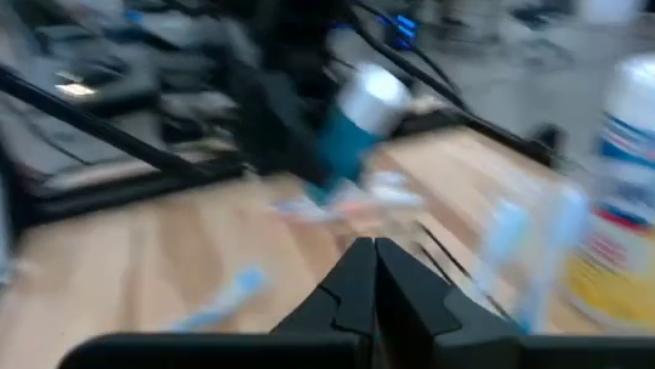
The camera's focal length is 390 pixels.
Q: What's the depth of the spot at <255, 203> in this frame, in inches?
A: 22.2 inches
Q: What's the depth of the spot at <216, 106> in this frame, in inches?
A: 9.6 inches
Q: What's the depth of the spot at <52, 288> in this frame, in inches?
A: 17.2 inches
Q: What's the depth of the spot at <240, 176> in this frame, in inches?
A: 24.8 inches
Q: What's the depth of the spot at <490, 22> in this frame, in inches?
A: 191.3 inches
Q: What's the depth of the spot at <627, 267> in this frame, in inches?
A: 12.1 inches
